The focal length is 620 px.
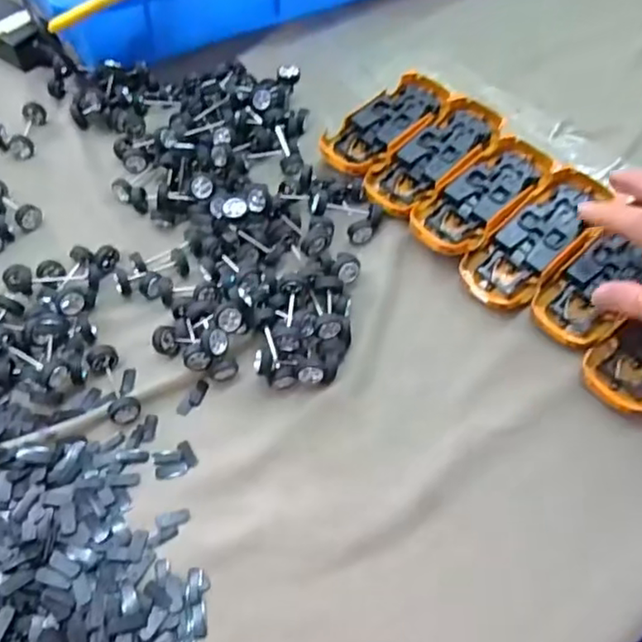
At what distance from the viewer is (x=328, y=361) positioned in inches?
16.29

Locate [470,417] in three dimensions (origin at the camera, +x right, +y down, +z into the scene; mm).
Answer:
(98, 64, 412)

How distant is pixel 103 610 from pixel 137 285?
0.219m

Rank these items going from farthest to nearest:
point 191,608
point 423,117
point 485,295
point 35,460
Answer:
point 423,117 > point 485,295 > point 35,460 > point 191,608

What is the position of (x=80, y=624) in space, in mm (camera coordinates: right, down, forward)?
(-128, 161, 326)

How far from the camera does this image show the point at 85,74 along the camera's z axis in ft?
1.813

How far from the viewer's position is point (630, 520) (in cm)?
37.2

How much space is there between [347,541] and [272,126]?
0.349 metres

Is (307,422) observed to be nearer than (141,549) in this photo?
No

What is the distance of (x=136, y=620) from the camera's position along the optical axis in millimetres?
332

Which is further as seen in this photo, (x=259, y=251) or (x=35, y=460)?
(x=259, y=251)

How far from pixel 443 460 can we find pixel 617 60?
18.56 inches

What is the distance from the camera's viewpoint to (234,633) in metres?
0.333

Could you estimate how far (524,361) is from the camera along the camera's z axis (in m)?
0.432

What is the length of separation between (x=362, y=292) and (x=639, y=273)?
196mm

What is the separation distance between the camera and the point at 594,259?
1.503ft

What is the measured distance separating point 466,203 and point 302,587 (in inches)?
12.02

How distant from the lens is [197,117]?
541mm

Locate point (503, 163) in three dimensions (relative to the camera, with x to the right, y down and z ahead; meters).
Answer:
(0.148, -0.128, 0.513)

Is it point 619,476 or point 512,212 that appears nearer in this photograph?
point 619,476

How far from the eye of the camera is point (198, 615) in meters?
0.338

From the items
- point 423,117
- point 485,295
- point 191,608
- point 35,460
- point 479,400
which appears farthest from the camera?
point 423,117

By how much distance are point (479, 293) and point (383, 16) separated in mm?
350
